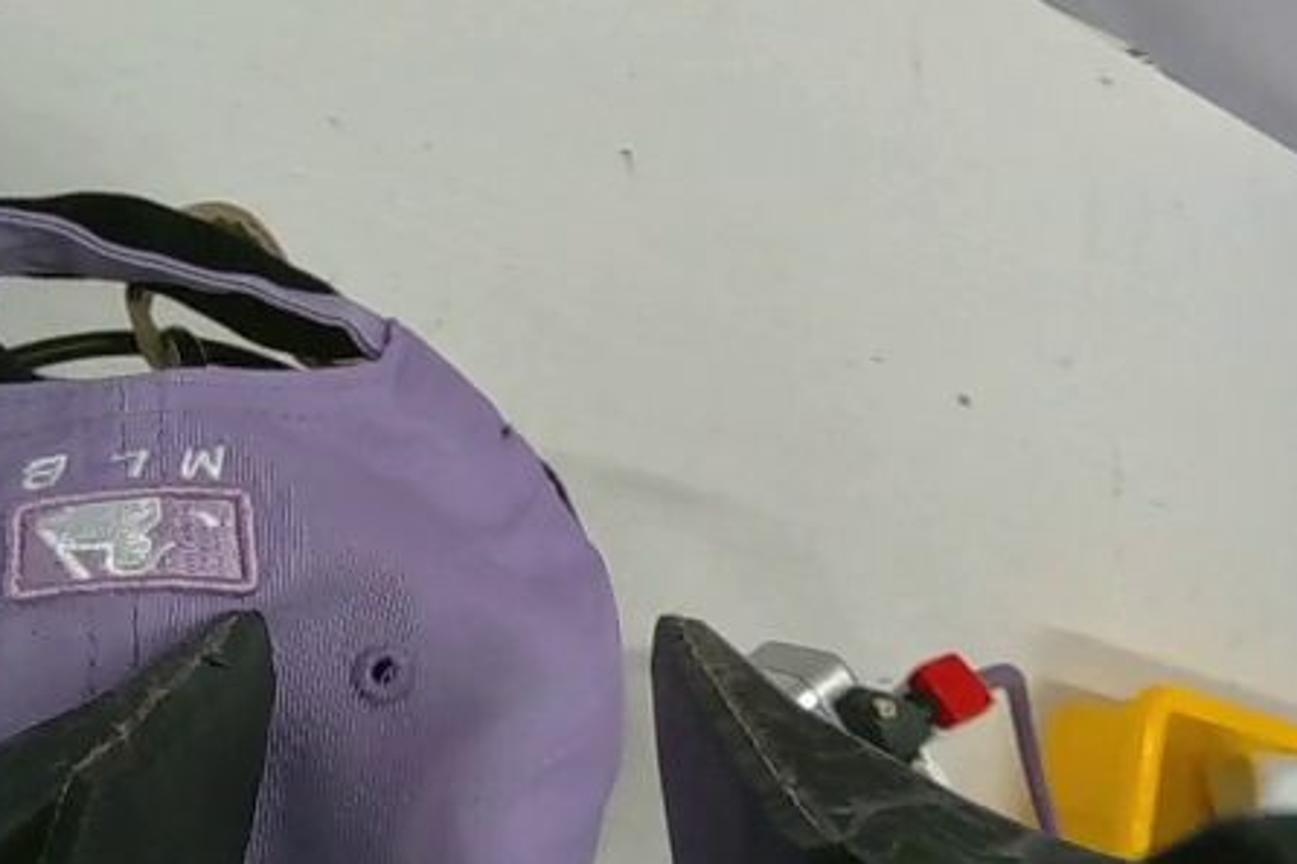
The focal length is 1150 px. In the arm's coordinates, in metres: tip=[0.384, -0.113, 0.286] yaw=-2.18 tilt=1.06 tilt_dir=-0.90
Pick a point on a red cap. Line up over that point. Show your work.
Red cap: pixel (943, 679)
Going straight down, the gripper lands at: (411, 641)
Offset right in the picture ≈ 0.183 m
Offset up in the picture ≈ -0.011 m
Picture right, in the arm's axes = (cos(yaw), sin(yaw)) = (cos(-2.18), sin(-2.18)) = (-0.572, -0.820)
Picture up, in the arm's axes = (-sin(yaw), cos(yaw)) = (0.820, -0.572)
Move = offset right × picture right + offset up × picture up = 0.183 × (-0.572, -0.820) + (-0.011) × (0.820, -0.572) = (-0.114, -0.144) m
Target = tip + move = (0.384, -0.113) + (-0.114, -0.144) = (0.270, -0.257) m
Distance to move = √((-0.114)² + (-0.144)²) = 0.184 m
Lined up already (within 0.02 m)? 0.184 ≥ 0.02, so no
